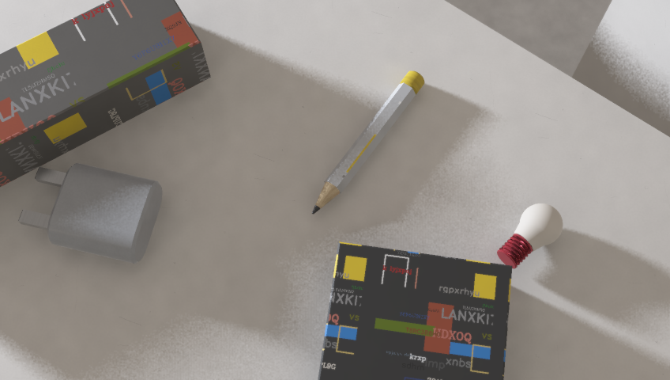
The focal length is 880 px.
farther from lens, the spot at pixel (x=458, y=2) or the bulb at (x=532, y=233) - The spot at pixel (x=458, y=2).
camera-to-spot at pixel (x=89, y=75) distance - 41 cm.
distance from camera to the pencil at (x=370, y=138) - 43 cm.
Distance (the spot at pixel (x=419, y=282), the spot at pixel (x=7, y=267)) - 20 cm.
